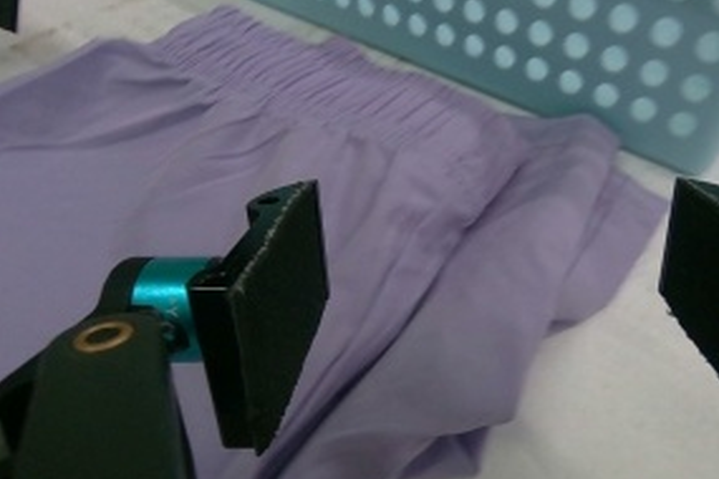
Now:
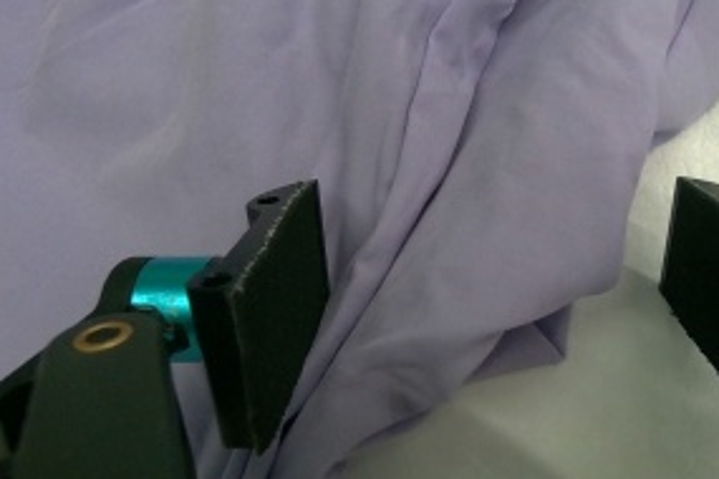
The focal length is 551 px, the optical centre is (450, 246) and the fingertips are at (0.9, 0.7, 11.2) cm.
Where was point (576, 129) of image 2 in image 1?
[500, 312]
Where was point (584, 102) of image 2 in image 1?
[507, 293]
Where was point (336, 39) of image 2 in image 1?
[350, 223]
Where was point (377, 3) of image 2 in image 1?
[381, 203]
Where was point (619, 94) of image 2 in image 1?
[531, 292]
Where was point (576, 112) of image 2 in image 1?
[502, 300]
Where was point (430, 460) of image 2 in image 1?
out of view
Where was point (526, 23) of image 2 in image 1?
[478, 235]
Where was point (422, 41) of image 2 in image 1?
[407, 232]
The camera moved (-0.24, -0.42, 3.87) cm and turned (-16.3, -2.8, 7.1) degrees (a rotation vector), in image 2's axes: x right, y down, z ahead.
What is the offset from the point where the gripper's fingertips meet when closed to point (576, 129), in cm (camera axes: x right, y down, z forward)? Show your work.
In image 1: (500, 312)
Lens distortion: small
Without the rotation = (500, 312) rotated by (16.3, 2.8, -7.1) degrees = (526, 146)
Parallax in x = 526 − 576 = -50 px
Pixels from centre = 526 − 450 = 76 px
Depth = (focal length × move right − pixels from centre × move ahead) / parallax = (551 × (-0.24) − 76 × 3.87) / (-50) = (-132.24 − 294.12) / (-50) = -426.36 / (-50) = 8.5 cm
Right of the camera = (x − centre x) × depth / focal length = (576 − 450) × 8.5 / 551 = 1.9 cm
Down from the camera = (y − centre y) × depth / focal length = (129 − 246) × 8.5 / 551 = -1.8 cm
From the fingertips = (right, down, depth) − fingertips = (1.9, -1.8, 8.5) − (0.9, 0.7, 11.2) = (1.0, -2.5, -2.7) cm
If I closed now, would that point be between the fingertips? no
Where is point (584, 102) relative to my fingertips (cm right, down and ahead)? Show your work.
In image 1: (507, 293)
Lens distortion: small
Without the rotation = (507, 293) rotated by (16.3, 2.8, -7.1) degrees = (531, 125)
Parallax in x = 531 − 584 = -53 px
Pixels from centre = 531 − 450 = 81 px
Depth = (focal length × move right − pixels from centre × move ahead) / parallax = (551 × (-0.24) − 81 × 3.87) / (-53) = (-132.24 − 313.47) / (-53) = -445.71 / (-53) = 8.4 cm
Right of the camera = (x − centre x) × depth / focal length = (584 − 450) × 8.4 / 551 = 2.0 cm
Down from the camera = (y − centre y) × depth / focal length = (102 − 246) × 8.4 / 551 = -2.2 cm
From the fingertips = (right, down, depth) − fingertips = (2.0, -2.2, 8.4) − (0.9, 0.7, 11.2) = (1.1, -2.9, -2.8) cm
If I closed now, would that point be between the fingertips? no
